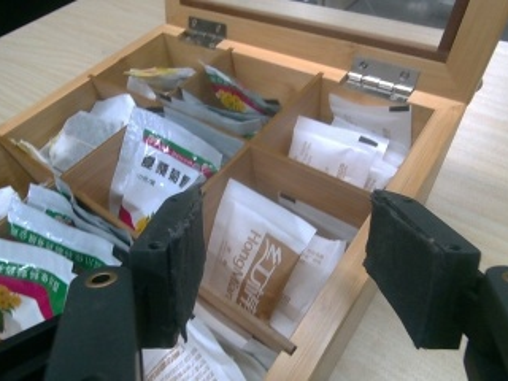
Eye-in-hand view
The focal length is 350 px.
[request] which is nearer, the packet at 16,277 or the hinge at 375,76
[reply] That's the packet.
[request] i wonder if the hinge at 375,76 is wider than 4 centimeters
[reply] No
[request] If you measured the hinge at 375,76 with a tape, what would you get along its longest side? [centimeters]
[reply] It comes to about 3.6 centimeters.
